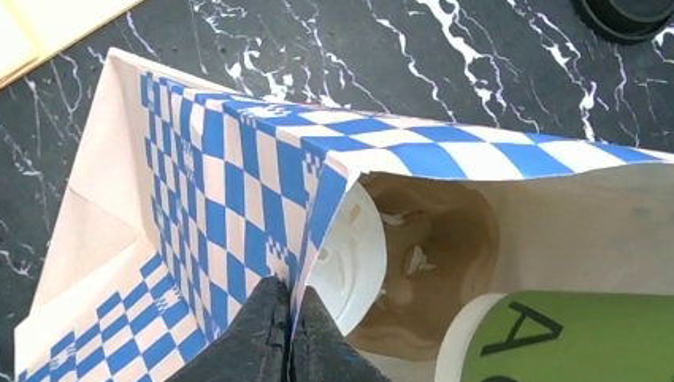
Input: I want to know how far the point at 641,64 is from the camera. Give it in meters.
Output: 0.516
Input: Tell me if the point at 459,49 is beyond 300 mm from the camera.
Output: yes
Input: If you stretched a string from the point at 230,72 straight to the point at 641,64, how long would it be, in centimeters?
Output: 30.2
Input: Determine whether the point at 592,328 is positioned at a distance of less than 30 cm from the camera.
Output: yes
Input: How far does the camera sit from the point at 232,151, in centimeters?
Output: 16.7
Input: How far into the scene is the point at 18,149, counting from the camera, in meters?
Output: 0.393
